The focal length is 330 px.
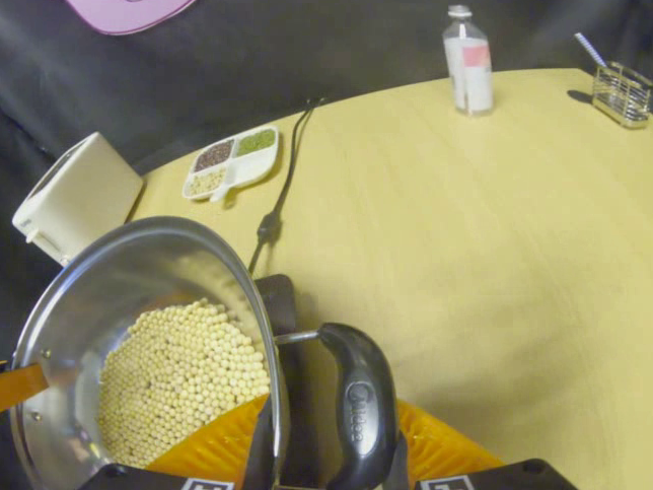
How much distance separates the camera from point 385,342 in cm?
24.4

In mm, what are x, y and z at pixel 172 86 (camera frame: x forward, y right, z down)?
(490, -280, -338)

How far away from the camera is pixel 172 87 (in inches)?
19.39

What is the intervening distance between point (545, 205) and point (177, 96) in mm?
615

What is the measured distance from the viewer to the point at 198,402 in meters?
0.17

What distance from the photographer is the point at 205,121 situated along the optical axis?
56.7 centimetres

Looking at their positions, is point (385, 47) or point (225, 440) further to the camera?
point (385, 47)

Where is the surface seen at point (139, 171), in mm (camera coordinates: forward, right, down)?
(626, -415, -191)

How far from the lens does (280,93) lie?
0.54 metres

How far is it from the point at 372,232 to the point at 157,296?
21.0cm

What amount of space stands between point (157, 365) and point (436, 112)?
1.674 feet

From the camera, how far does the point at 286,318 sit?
0.22m

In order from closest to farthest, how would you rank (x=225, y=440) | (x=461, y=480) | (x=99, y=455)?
(x=461, y=480) < (x=225, y=440) < (x=99, y=455)

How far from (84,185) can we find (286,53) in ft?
1.36

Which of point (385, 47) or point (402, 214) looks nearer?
point (402, 214)

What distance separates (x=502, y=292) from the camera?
23.9cm

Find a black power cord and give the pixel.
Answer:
[283, 184]

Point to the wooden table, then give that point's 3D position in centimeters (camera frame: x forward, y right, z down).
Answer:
(531,245), at (25.9, 19.0, -0.3)

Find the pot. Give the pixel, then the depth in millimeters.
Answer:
(116, 295), 218 millimeters

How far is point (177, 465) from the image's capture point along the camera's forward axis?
0.223 ft
